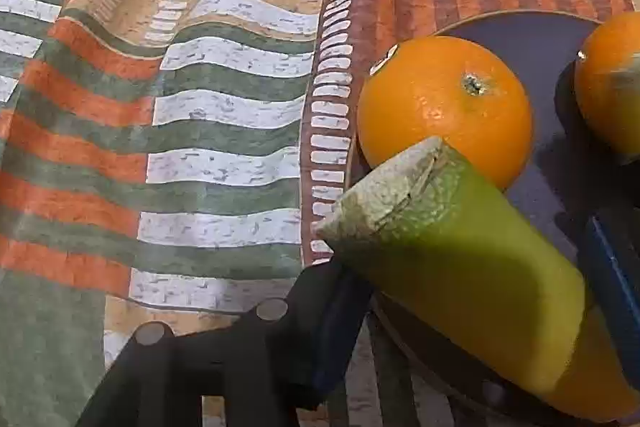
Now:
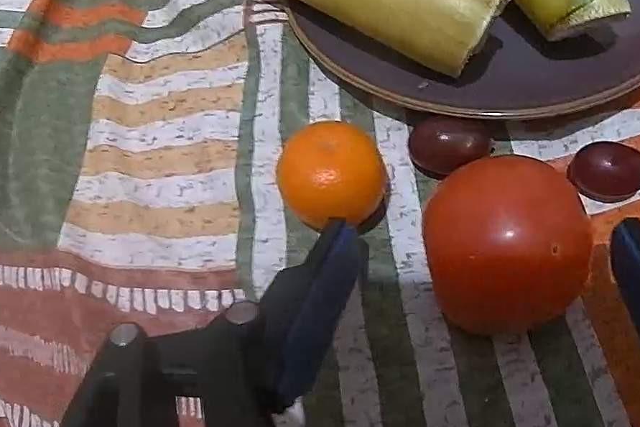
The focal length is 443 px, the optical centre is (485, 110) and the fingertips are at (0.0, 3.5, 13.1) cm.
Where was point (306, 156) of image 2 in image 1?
out of view
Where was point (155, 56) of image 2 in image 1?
[171, 303]
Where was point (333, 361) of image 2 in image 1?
out of view
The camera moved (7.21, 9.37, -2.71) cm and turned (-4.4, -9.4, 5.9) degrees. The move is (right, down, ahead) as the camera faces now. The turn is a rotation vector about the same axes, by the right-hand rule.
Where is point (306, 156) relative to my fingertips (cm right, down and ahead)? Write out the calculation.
Match in image 1: out of view, so can't triangulate
Depth by eye: about 12.1 cm
Right of the camera: about -5.2 cm
Down from the camera: about 1.3 cm
From the fingertips = (right, down, depth) - fingertips = (-5.2, 1.3, 12.1) - (0.0, 3.5, 13.1) = (-5.2, -2.2, -1.0) cm
Between the fingers? no
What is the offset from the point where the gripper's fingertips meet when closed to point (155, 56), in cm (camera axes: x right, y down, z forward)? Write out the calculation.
Match in image 1: (171, 303)
Lens distortion: too large to triangulate
Depth by eye: about 16.3 cm
Right of the camera: about -15.4 cm
Down from the camera: about -2.5 cm
From the fingertips = (right, down, depth) - fingertips = (-15.4, -2.5, 16.3) - (0.0, 3.5, 13.1) = (-15.4, -6.0, 3.2) cm
Between the fingers? no
